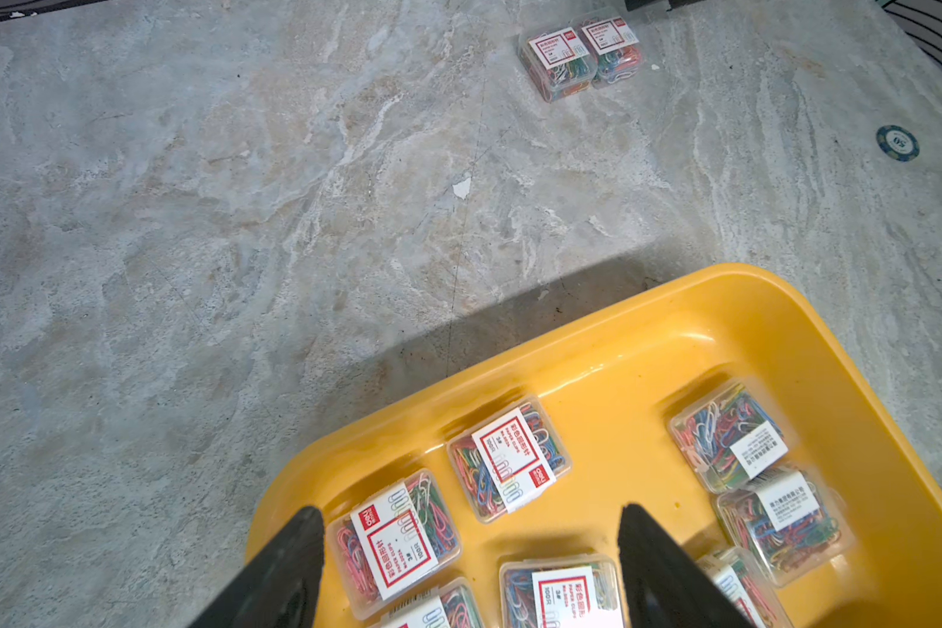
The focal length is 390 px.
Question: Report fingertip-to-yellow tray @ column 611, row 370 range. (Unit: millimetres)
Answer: 225

